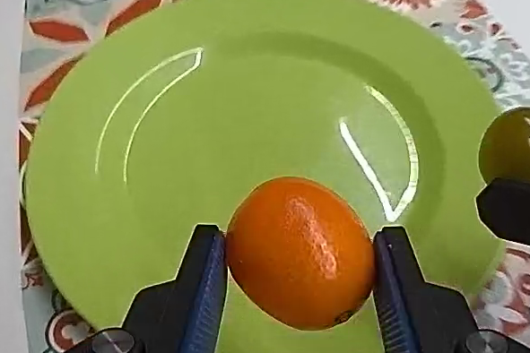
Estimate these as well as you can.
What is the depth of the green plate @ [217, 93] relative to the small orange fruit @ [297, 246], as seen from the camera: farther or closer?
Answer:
Farther.
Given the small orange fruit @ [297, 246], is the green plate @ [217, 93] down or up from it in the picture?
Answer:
Up.
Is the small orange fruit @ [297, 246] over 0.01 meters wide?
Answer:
Yep.
